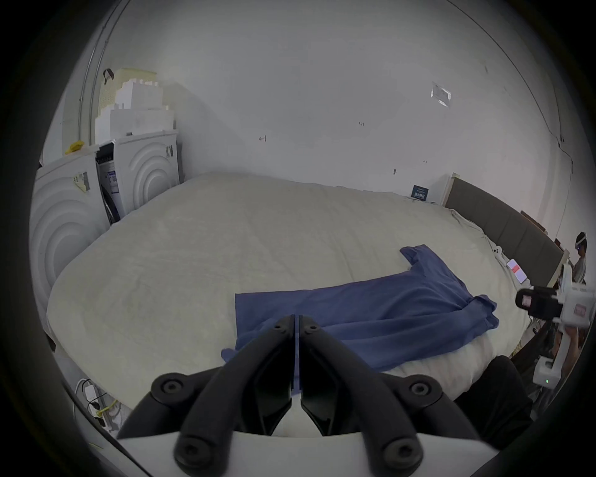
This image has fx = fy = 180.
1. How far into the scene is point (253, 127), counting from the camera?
roughly 99.3 centimetres
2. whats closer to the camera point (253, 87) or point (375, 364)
point (375, 364)
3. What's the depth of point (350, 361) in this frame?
roughly 6.0 centimetres
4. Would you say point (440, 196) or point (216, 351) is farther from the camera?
point (440, 196)
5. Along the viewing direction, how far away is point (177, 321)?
roughly 24.2 centimetres
